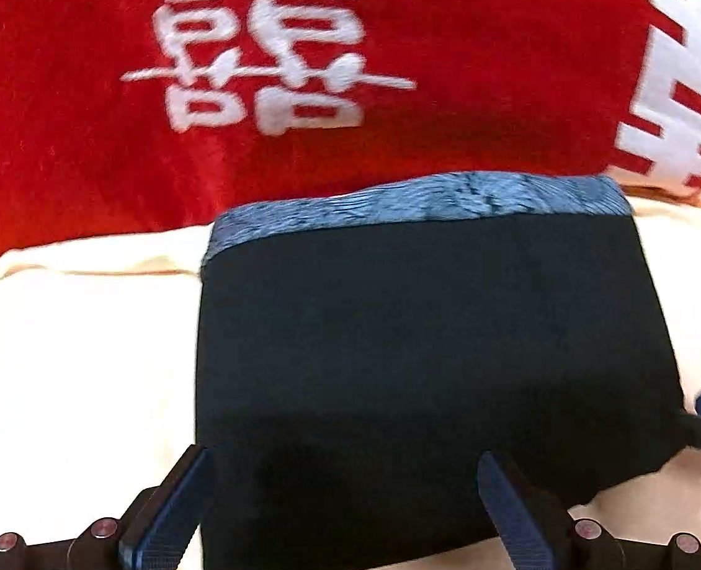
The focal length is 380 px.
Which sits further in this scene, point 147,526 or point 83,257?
point 83,257

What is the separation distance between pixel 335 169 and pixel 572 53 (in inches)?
7.90

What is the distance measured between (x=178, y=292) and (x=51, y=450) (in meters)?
0.155

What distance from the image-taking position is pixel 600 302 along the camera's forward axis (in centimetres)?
19.1

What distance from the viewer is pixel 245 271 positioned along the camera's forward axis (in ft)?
0.660

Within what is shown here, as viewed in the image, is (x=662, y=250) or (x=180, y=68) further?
(x=662, y=250)

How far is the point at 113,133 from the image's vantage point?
0.731 feet

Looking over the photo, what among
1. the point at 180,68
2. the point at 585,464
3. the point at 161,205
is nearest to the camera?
the point at 585,464

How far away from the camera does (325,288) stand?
0.194 metres

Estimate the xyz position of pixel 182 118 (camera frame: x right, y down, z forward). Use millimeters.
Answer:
(-114, -120, 230)

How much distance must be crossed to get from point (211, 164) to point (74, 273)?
15.5cm

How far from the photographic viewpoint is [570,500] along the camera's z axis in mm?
136

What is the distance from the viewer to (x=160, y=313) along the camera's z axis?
258mm

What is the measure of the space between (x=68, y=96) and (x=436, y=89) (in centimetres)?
25.2

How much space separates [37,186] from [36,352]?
13.6cm

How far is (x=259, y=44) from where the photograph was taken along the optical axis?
199 millimetres

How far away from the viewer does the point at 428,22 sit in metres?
0.193

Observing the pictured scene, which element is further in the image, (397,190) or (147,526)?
(397,190)

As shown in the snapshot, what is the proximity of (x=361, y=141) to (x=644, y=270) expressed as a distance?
0.219m

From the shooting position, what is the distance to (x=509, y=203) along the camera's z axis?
222 mm

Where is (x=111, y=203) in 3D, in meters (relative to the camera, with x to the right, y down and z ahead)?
(-0.193, -0.075, 0.265)

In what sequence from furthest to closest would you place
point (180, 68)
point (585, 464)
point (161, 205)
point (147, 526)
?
point (161, 205)
point (180, 68)
point (585, 464)
point (147, 526)

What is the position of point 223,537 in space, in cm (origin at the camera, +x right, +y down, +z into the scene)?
(-5.6, 10.7, 13.2)
